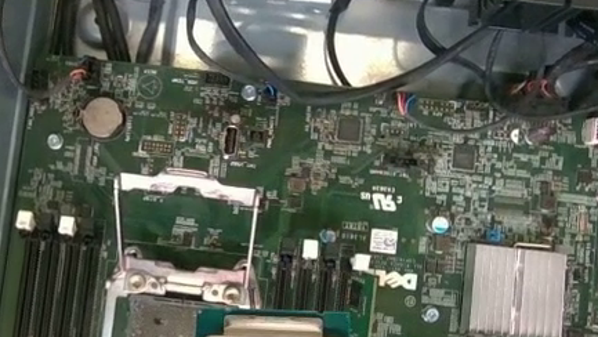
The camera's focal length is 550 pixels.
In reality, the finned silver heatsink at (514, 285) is 5cm wide.
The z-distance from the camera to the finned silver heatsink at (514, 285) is 26cm.
